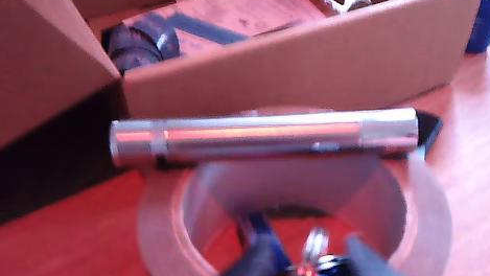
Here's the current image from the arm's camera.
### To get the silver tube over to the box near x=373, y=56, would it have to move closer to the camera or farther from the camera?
Farther.

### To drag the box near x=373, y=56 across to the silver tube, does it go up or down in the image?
Down.

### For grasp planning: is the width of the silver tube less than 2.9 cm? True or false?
True.

